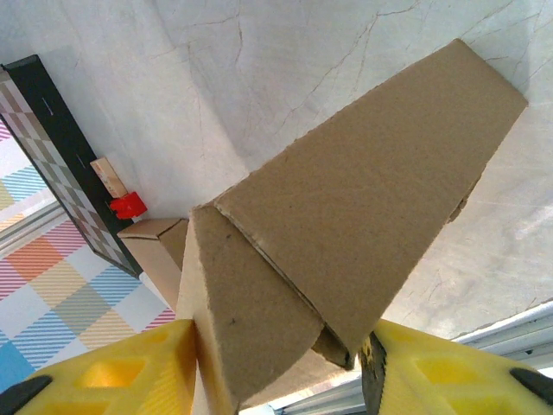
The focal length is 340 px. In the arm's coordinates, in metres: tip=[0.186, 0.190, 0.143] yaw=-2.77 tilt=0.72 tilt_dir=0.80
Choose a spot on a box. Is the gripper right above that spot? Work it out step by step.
Box: at (339, 216)
Going straight down, the gripper lands at: (277, 336)
Error right in the picture ≈ 0.003 m
Error up in the picture ≈ 0.033 m
Picture right, in the arm's axes = (cos(yaw), sin(yaw)) = (cos(-2.77), sin(-2.77)) = (-0.932, -0.363)
Picture up, in the arm's axes = (-sin(yaw), cos(yaw)) = (0.363, -0.932)
Move = error right × picture right + error up × picture up = 0.003 × (-0.932, -0.363) + 0.033 × (0.363, -0.932) = (0.009, -0.032) m
Goal = tip + move = (0.186, 0.190) + (0.009, -0.032) = (0.195, 0.158) m
Distance to move = √(0.009² + (-0.032)²) = 0.033 m
Lined up (within 0.02 m)? 0.033 ≥ 0.02, so no
